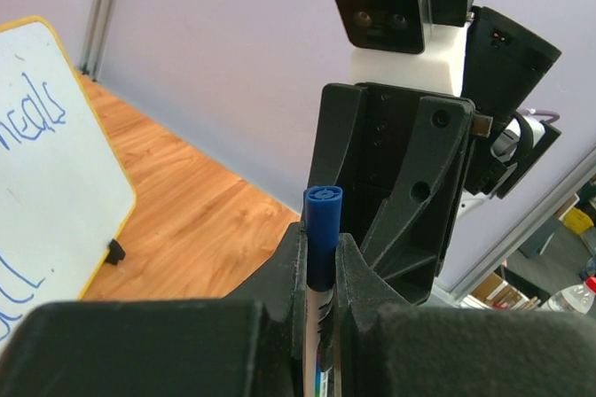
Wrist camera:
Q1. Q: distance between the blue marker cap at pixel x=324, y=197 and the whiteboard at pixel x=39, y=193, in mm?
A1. roughly 413 millimeters

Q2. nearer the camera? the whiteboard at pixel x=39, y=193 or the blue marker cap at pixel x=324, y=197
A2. the blue marker cap

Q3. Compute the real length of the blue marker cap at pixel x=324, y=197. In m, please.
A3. roughly 0.036 meters

